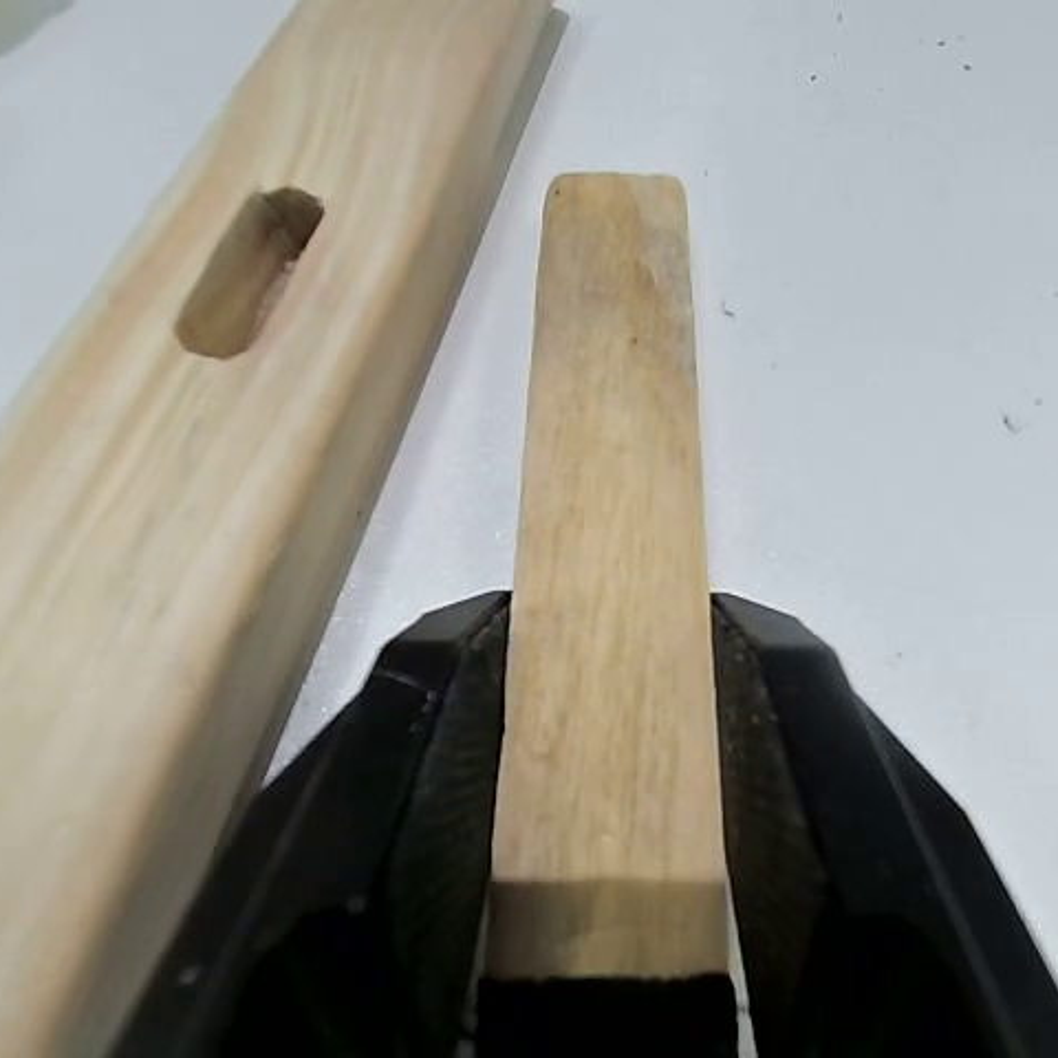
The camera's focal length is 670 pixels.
[request] Please work out how wide the loose crossbar at (602, 554) is. Give it in mm. Roughly is fine. Return JSON.
[reply] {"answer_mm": 26}
